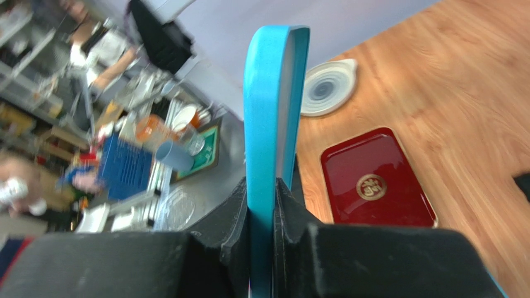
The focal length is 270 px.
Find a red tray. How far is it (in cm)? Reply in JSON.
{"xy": [373, 186], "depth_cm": 51.8}
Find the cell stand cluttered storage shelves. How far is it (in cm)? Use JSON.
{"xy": [87, 104], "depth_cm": 71.0}
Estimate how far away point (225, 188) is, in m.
0.734
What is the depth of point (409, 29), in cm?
69.0
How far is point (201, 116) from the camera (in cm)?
102.2
